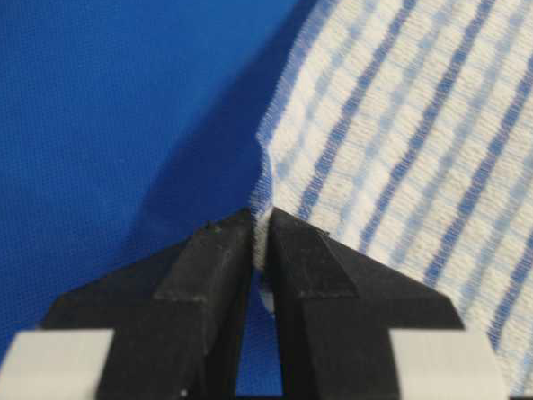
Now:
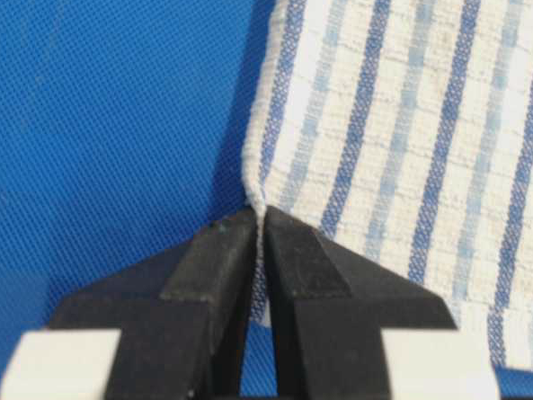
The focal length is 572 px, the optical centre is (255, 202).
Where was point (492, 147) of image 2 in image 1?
out of view
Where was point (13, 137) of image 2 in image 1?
hidden
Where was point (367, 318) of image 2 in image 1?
on the gripper
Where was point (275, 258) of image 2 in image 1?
on the gripper
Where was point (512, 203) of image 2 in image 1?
out of view
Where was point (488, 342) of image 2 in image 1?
out of view
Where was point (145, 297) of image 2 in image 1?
on the gripper
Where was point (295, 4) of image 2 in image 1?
out of view
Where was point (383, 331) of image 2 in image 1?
on the gripper
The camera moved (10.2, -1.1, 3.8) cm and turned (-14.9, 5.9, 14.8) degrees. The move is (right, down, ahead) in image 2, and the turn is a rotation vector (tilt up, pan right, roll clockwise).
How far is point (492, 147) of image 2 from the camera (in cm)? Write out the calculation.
In image 1: out of view, so can't triangulate
Depth ≈ 17.0 cm
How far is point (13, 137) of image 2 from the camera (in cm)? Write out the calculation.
In image 1: hidden, so can't triangulate
Depth ≈ 15.5 cm
